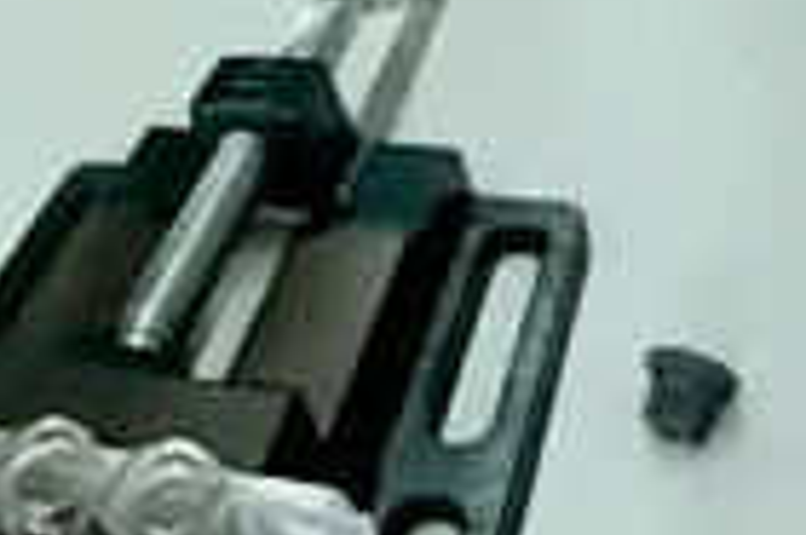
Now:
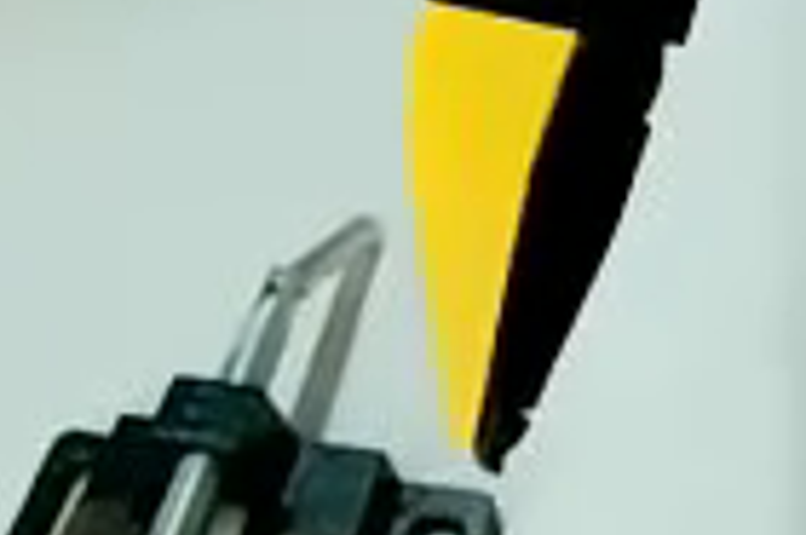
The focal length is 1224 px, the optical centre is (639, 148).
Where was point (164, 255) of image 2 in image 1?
[203, 18]
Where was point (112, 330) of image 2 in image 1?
[142, 84]
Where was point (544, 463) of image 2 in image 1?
[633, 189]
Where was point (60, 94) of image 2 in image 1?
out of view
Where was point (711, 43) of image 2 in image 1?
out of view
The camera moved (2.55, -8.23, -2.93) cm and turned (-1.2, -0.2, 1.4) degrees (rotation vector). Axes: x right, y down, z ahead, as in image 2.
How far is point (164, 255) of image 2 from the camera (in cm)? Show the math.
In image 1: (203, 18)
Lens distortion: too large to triangulate
Depth by eye ~ 39.5 cm
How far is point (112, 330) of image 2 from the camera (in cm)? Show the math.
In image 1: (142, 84)
Lens distortion: too large to triangulate
Depth by eye ~ 37.0 cm
